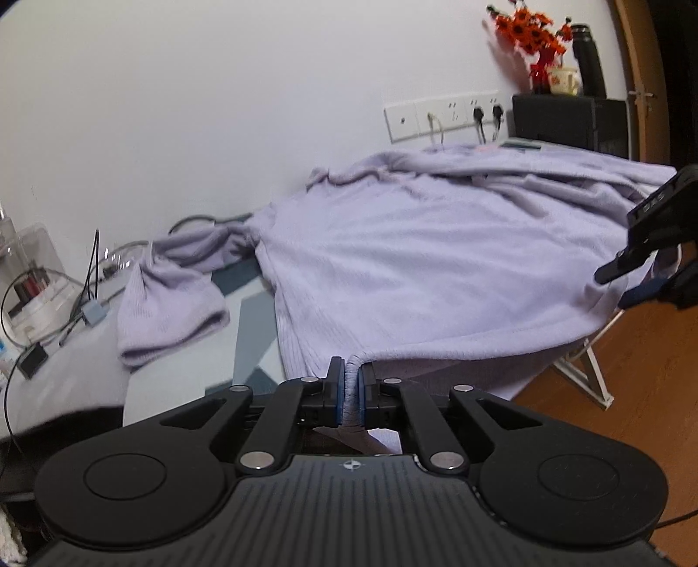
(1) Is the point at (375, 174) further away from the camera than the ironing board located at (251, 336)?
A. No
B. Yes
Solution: B
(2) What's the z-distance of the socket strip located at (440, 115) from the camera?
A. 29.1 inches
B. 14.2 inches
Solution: A
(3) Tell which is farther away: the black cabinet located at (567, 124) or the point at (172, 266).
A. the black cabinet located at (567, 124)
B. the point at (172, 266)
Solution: A
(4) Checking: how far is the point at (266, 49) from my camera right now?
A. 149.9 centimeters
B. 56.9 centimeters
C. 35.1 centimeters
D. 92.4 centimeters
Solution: B
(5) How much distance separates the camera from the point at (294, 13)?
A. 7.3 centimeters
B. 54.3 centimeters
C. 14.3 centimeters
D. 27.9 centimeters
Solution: B
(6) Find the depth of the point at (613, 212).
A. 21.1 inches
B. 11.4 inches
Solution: B
